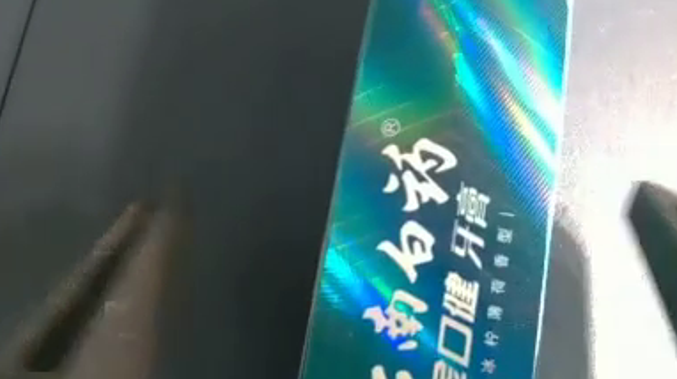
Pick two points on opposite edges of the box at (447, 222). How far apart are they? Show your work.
Actual span ≈ 3.7 cm
Endpoints: (332, 210), (550, 234)
Span in pixels = √((550 − 332)² + (234 − 210)²) = 219 px
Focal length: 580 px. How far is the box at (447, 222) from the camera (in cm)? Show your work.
Depth = focal length × actual span ÷ span in pixels = 580 × 3.7 ÷ 219 = 9.8 cm
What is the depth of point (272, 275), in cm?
14.8
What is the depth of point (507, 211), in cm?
9.8
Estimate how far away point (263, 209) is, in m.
0.151
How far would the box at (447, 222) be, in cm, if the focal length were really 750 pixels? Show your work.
Depth = focal length × actual span ÷ span in pixels = 750 × 3.7 ÷ 219 = 12.7 cm
